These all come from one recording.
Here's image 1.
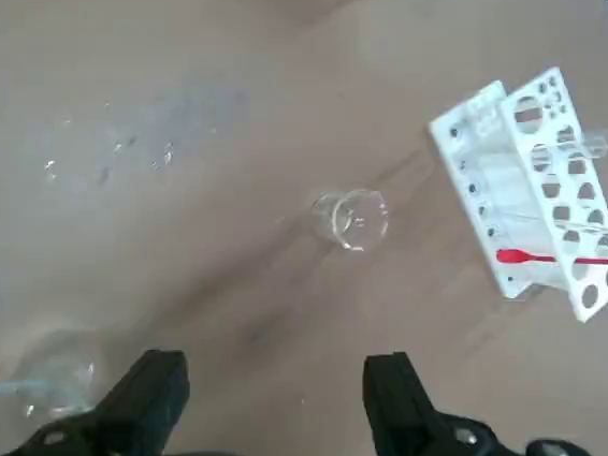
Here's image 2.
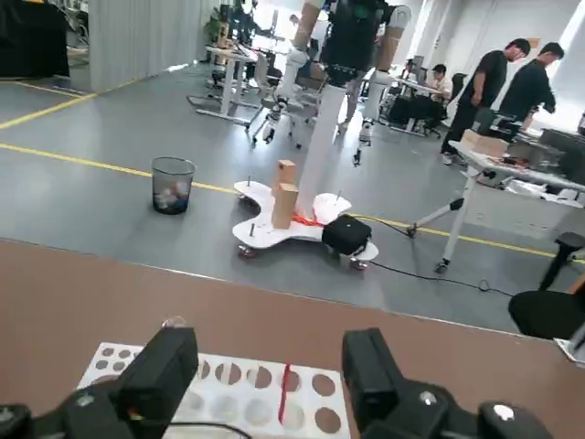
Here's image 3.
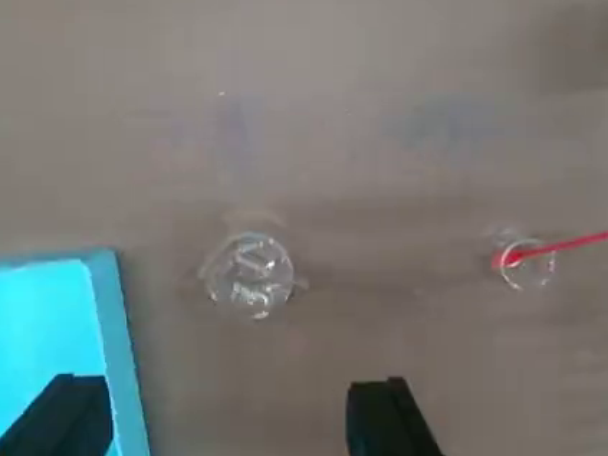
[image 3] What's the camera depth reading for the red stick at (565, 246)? I'd say 59.1 centimeters.
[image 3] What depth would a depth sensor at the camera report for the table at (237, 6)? Maybe 54.5 centimeters.
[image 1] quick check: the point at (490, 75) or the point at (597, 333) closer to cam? The point at (490, 75) is closest.
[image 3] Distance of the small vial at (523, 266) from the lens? It's 59.5 centimeters away.
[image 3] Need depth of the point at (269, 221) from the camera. It's 58.4 centimeters away.
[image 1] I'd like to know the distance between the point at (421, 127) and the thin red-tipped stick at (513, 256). Around 17.6 centimeters, point to point.
